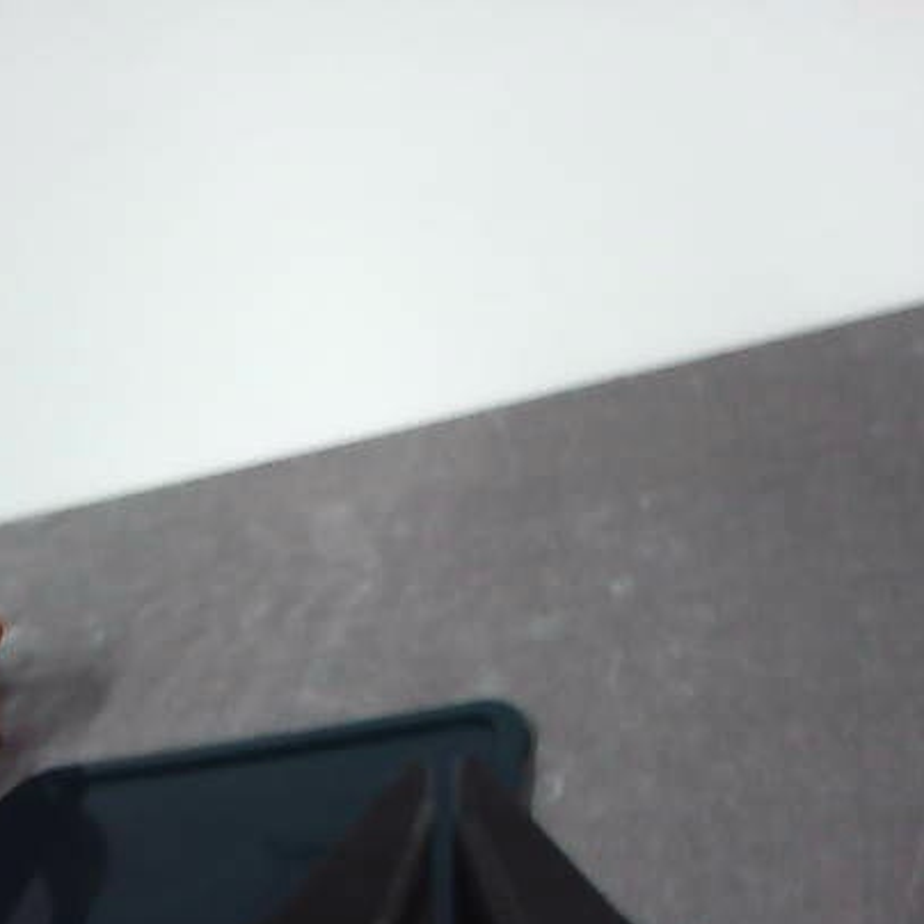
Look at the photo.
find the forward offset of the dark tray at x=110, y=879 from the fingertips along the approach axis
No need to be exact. Approx. 26 cm
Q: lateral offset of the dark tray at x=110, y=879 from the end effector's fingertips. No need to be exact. 14 cm left
